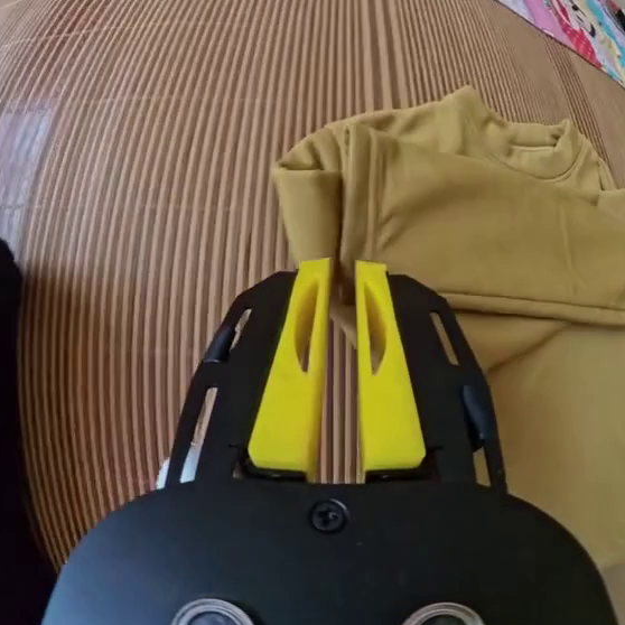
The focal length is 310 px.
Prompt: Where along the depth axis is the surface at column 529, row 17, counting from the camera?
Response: 11.7 in

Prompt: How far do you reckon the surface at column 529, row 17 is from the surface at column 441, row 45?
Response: 12.9 in

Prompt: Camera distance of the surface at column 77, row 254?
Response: 6.9 in

